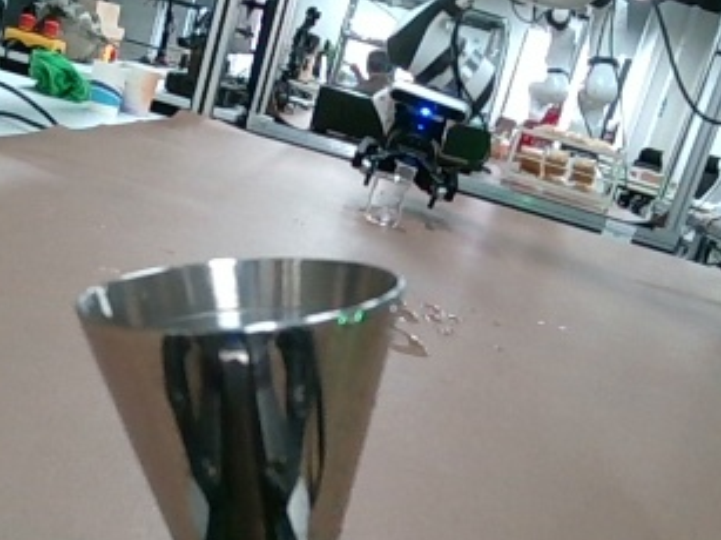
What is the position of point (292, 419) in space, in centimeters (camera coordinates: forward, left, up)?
(11.8, 0.9, -1.9)

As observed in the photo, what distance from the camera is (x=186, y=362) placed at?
11.3 cm

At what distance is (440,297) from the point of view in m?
0.817

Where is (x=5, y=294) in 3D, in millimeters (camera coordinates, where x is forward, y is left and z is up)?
(486, 193, -13)

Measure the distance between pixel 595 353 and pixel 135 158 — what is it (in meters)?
0.614

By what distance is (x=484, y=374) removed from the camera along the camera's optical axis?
0.613 meters

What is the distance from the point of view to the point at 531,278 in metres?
1.067

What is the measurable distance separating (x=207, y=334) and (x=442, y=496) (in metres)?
0.307

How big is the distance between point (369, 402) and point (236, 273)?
37 mm

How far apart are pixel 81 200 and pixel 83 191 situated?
0.171 feet

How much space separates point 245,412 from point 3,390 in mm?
292

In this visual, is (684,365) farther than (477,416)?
Yes

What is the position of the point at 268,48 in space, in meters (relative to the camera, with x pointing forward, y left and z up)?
(2.436, 0.246, 0.590)

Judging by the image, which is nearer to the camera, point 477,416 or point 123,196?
point 477,416

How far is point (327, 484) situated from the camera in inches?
4.93

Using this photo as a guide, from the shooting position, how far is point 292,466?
0.120 m

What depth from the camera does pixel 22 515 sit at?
287 mm

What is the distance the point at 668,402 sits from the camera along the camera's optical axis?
0.675 m

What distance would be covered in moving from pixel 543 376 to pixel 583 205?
1.952 metres

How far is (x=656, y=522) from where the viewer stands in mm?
440
